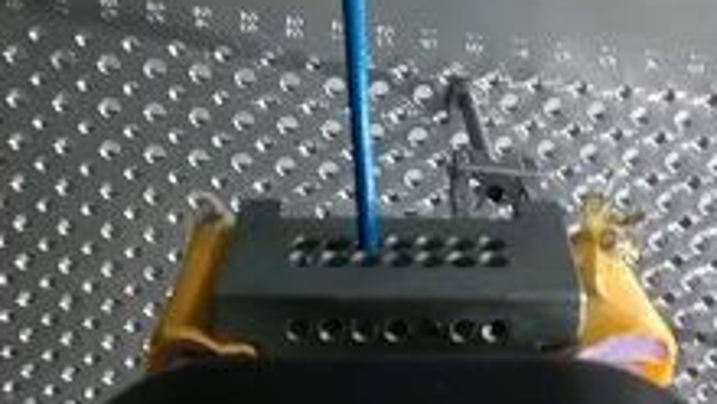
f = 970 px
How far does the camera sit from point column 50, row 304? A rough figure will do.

53 centimetres.

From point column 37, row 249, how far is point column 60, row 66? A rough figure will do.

10 centimetres.

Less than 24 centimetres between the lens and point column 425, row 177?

No.

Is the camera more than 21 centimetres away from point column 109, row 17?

Yes.

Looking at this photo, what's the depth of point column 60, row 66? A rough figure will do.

47 centimetres.

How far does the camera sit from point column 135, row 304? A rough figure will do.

53 centimetres.

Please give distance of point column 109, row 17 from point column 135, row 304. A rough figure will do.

15 centimetres.

